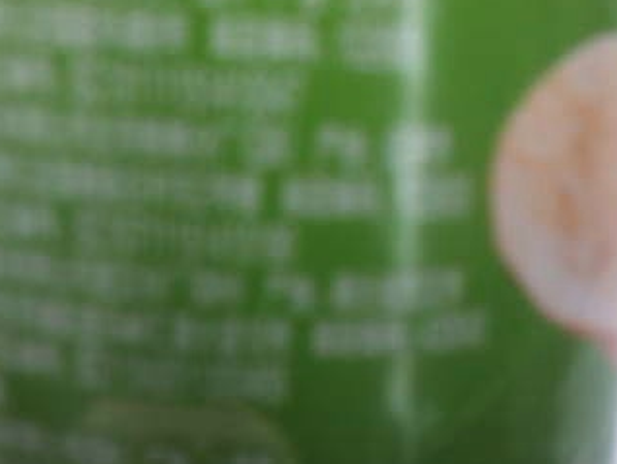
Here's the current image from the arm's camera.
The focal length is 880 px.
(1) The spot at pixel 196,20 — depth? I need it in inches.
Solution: 2.0 inches
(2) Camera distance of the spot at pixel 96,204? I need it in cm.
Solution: 5.4 centimetres
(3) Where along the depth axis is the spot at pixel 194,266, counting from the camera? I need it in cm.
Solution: 5.4 centimetres
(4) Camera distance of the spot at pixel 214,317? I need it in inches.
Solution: 2.2 inches
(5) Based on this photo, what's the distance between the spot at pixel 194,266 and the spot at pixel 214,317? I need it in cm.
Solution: 0.3 centimetres
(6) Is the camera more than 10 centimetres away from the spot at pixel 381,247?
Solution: No
